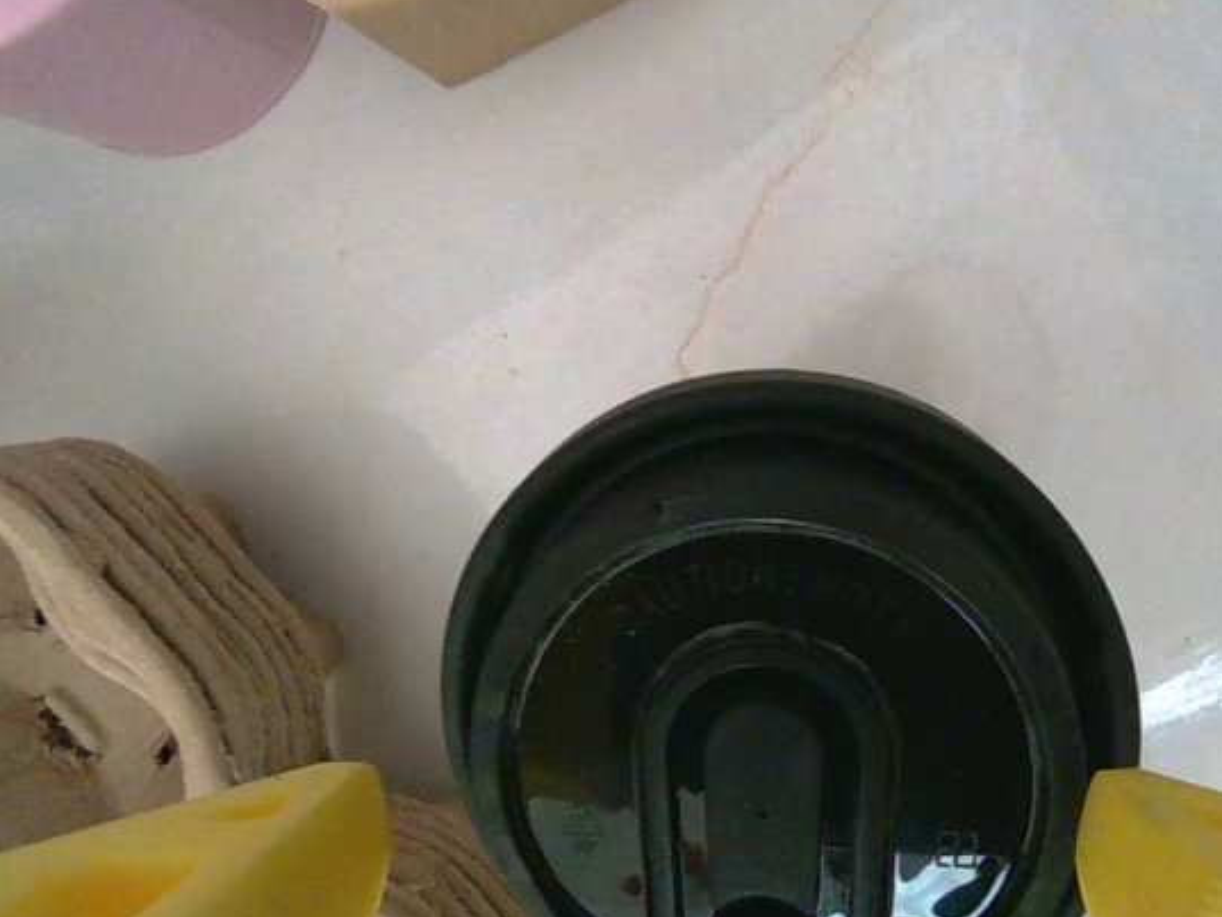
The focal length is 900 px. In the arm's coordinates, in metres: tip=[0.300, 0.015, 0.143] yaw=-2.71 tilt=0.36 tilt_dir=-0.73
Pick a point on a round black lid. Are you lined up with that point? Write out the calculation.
Round black lid: at (783, 720)
Going straight down, the gripper lands at: (740, 789)
Error right in the picture ≈ 0.005 m
Error up in the picture ≈ 0.008 m
Picture right, in the arm's axes = (cos(yaw), sin(yaw)) = (cos(-2.71), sin(-2.71)) = (-0.908, -0.418)
Picture up, in the arm's axes = (-sin(yaw), cos(yaw)) = (0.418, -0.908)
Move = error right * picture right + error up * picture up = 0.005 * (-0.908, -0.418) + 0.008 * (0.418, -0.908) = (-0.001, -0.009) m
New position = tip + move = (0.300, 0.015) + (-0.001, -0.009) = (0.299, 0.006) m
Distance to move = sqrt((-0.001)^2 + (-0.009)^2) = 0.009 m
Lined up (within 0.02 m)? 0.009 < 0.02, so yes
